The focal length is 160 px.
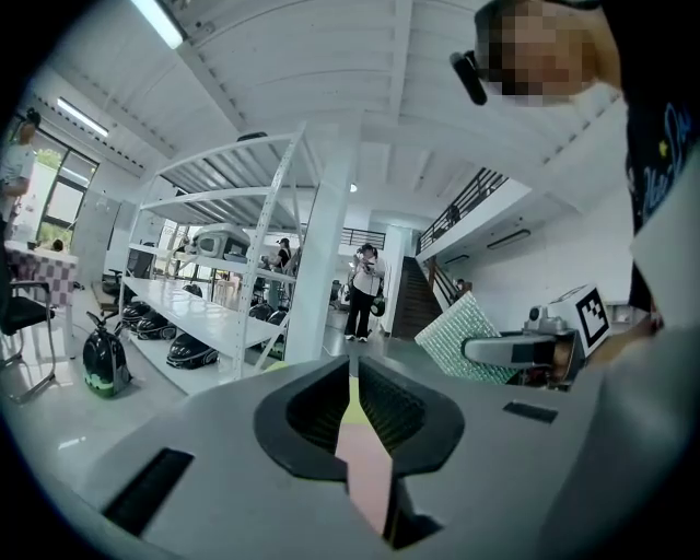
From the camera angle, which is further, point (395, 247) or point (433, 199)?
point (433, 199)

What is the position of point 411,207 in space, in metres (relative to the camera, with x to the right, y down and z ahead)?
(2.269, -2.789, 6.042)

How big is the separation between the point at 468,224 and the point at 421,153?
2556 mm

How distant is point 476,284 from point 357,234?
15.562 ft

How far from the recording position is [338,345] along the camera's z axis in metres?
2.121

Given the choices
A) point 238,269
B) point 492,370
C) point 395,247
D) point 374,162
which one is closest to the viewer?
point 492,370

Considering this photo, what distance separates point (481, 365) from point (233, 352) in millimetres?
944

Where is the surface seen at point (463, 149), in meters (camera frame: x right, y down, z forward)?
(1.156, -1.368, 1.301)

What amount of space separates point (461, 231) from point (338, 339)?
3.509 m

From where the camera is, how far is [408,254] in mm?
6509

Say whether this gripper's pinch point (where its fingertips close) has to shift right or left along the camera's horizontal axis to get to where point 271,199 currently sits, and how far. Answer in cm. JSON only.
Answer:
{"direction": "left", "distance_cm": 42.5}

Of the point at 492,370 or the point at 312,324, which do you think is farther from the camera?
the point at 312,324

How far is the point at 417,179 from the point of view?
4949mm

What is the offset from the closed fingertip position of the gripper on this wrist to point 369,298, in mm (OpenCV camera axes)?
(219, 251, 2366)

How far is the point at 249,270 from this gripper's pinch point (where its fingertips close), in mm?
776

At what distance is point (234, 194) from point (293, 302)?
2.614ft

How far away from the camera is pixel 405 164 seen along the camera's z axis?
14.563 feet

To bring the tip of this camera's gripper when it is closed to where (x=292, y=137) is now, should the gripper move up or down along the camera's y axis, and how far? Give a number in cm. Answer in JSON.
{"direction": "up", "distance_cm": 90.5}

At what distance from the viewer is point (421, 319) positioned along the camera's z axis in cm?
340.4

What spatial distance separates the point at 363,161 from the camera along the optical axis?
15.109 feet

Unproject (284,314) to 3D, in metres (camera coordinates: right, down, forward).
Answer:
(-0.598, 0.317, 1.353)

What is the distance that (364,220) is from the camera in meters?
6.823

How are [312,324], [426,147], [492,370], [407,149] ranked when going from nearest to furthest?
[492,370]
[312,324]
[426,147]
[407,149]

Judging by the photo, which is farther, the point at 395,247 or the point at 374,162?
the point at 374,162

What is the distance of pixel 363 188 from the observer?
5979 mm

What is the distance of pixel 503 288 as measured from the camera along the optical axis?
9.859 ft

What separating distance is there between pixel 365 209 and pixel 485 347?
7366 millimetres
